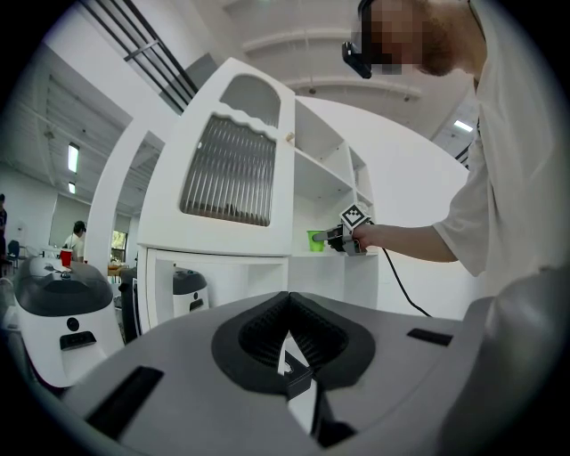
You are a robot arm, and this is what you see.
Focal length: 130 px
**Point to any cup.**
x=316, y=245

